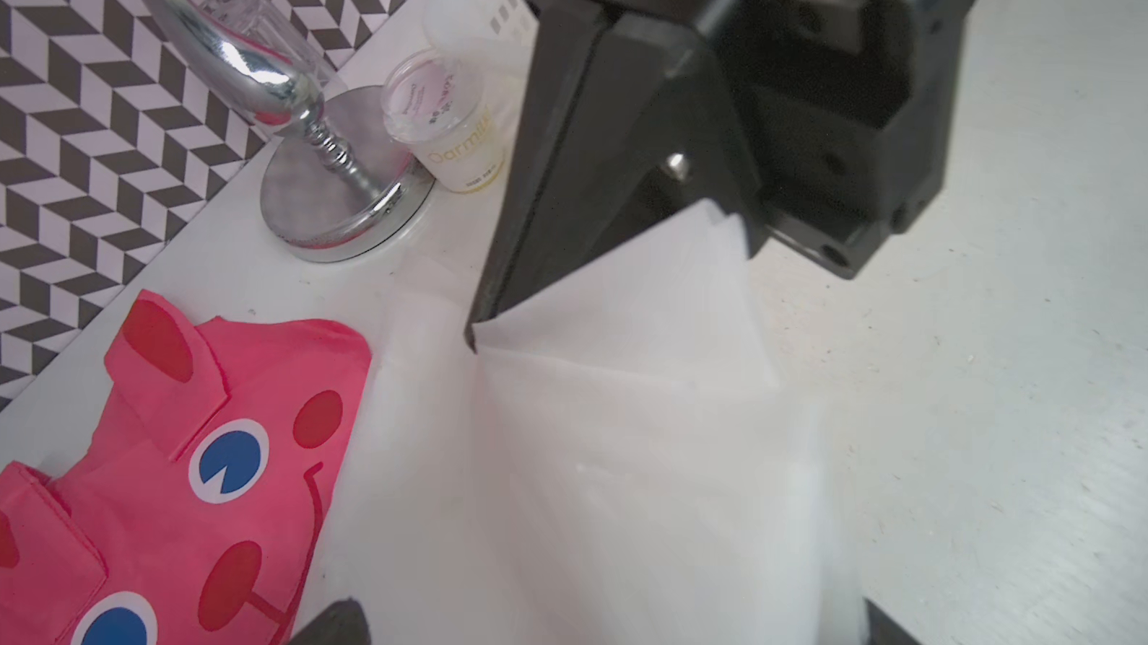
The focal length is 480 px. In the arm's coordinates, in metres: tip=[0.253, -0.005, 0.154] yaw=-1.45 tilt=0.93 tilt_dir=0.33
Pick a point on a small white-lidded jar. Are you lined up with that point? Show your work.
Small white-lidded jar: pixel (439, 117)
Where the gripper would land, going straight down: (642, 572)
Error right in the image ≈ -0.100 m
Error up in the image ≈ 0.242 m
Image right, in the arm's axes = (cos(yaw), sin(yaw)) = (cos(-1.45), sin(-1.45)) = (0.121, -0.993)
Image up, in the arm's axes = (-sin(yaw), cos(yaw)) = (0.993, 0.121)
Move = error right × image right + error up × image up = -0.100 × (0.121, -0.993) + 0.242 × (0.993, 0.121) = (0.228, 0.129) m
Target = tip + move = (0.253, -0.005) + (0.228, 0.129) = (0.481, 0.124) m
Length of the move = √(0.228² + 0.129²) = 0.262 m
Lined up (within 0.02 m)? 0.262 ≥ 0.02, so no
